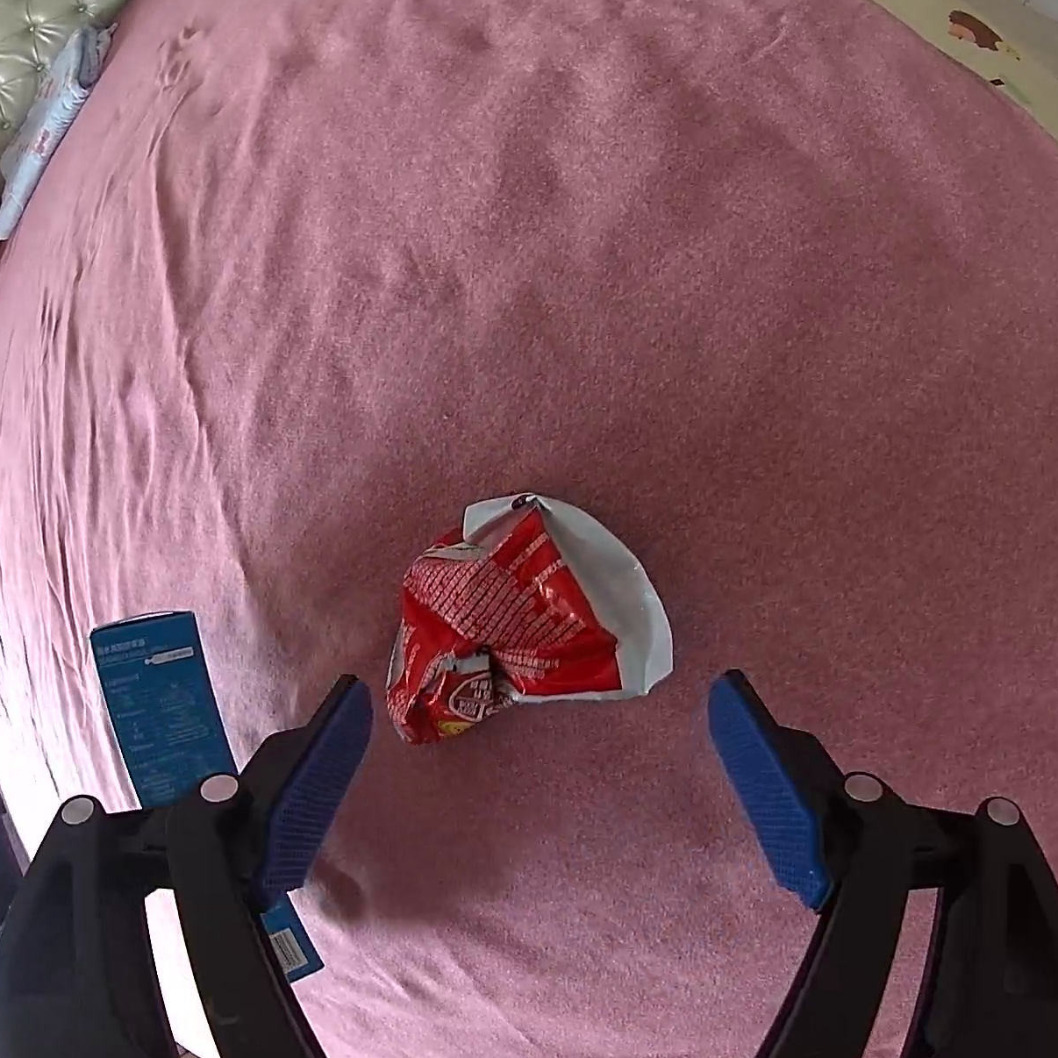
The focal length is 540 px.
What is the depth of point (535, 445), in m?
0.157
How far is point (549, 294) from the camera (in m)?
0.155
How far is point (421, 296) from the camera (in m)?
0.172
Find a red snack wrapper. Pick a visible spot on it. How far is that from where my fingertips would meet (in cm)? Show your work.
Where the fingertips would meet: pixel (543, 688), depth ≈ 12.9 cm
Red snack wrapper: pixel (517, 635), depth ≈ 13.6 cm
Forward = object depth − fingertip depth = 13.6 − 12.9 = 0.7 cm
Right of the fingertips ≈ -0.7 cm
Down from the fingertips ≈ -1.2 cm
Distance = √(forward² + right² + down²) = √(0.7² + (-0.7)² + (-1.2)²) = 1.6 cm
